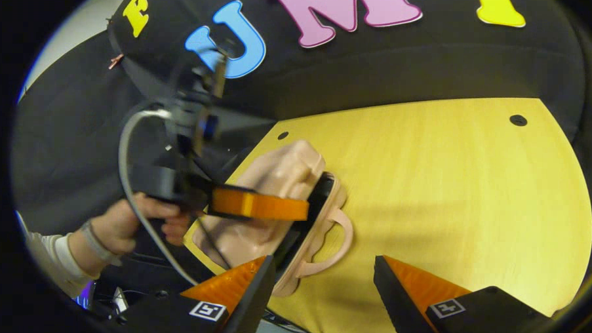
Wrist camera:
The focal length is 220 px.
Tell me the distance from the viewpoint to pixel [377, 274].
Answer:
~4.9 inches
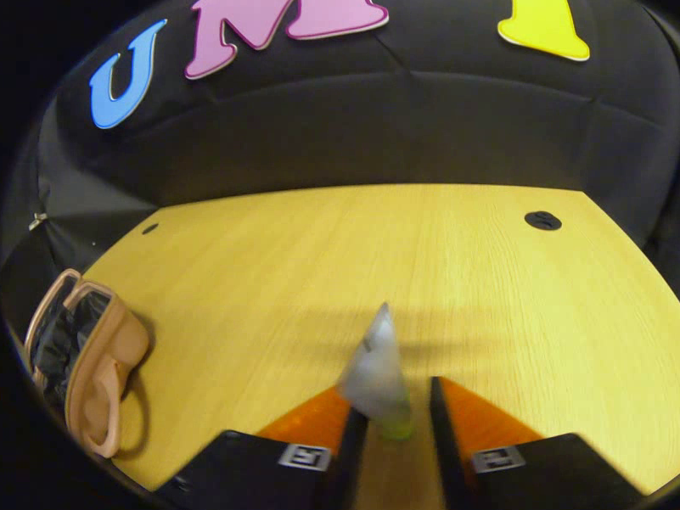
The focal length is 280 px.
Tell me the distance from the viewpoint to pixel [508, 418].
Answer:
~3.0 inches
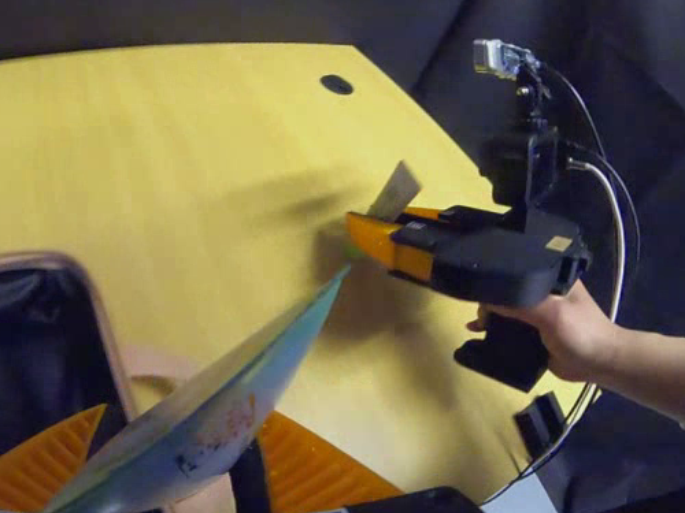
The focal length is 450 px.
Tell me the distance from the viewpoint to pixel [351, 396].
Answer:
~15.2 inches
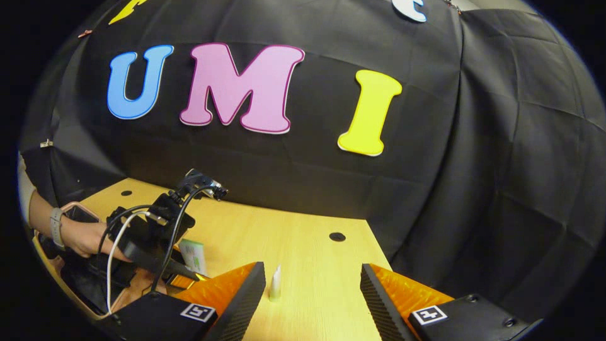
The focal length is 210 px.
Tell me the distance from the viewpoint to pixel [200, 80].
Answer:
~19.9 inches
